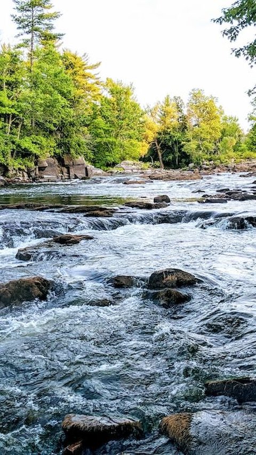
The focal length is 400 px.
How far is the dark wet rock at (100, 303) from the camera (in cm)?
488.3
